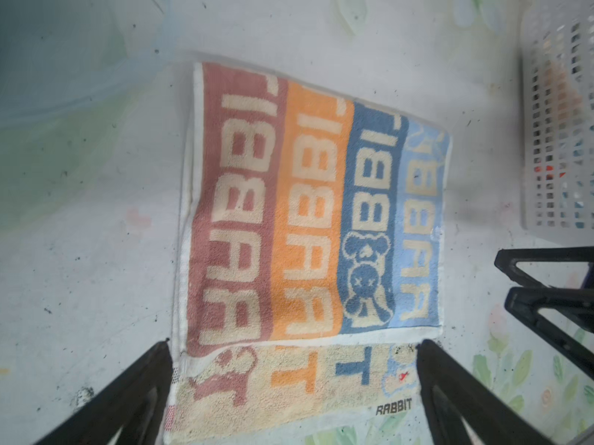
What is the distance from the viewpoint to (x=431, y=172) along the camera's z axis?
0.272 metres

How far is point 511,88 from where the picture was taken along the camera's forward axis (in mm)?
324

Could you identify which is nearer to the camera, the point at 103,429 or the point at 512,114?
the point at 103,429

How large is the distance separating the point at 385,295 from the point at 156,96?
250mm

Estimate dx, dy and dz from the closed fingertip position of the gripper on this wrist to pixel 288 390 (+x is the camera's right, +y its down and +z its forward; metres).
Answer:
(-0.006, 0.088, 0.125)

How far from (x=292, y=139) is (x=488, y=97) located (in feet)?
0.899

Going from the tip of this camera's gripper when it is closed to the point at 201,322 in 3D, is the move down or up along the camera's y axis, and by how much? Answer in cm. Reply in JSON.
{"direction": "down", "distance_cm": 2.0}

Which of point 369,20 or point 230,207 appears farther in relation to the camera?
point 369,20

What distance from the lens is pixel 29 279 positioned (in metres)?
0.154

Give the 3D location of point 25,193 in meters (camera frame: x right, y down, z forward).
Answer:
(-0.166, -0.016, 0.152)

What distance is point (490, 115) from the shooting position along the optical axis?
1.017ft

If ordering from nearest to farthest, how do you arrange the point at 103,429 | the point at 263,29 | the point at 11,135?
the point at 103,429
the point at 11,135
the point at 263,29

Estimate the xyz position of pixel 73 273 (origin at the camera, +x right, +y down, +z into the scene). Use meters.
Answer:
(-0.144, 0.031, 0.162)

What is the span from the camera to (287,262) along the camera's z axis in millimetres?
211

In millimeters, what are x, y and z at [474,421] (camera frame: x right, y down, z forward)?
(47, 49, 68)

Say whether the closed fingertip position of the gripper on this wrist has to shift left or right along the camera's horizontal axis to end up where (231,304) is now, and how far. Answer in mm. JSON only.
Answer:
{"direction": "left", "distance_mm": 48}

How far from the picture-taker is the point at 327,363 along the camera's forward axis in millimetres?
235

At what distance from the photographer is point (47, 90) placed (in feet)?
0.503

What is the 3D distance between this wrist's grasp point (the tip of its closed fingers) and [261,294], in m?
0.108

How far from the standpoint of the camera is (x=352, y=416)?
247mm

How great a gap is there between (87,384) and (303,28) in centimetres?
30.2

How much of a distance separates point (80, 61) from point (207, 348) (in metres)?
0.201

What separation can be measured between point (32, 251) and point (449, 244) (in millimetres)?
366

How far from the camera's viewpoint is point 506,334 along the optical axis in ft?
1.090

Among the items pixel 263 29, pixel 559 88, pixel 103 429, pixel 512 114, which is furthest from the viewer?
pixel 512 114

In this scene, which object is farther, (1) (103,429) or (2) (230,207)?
(2) (230,207)

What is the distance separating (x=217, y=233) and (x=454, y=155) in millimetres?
275
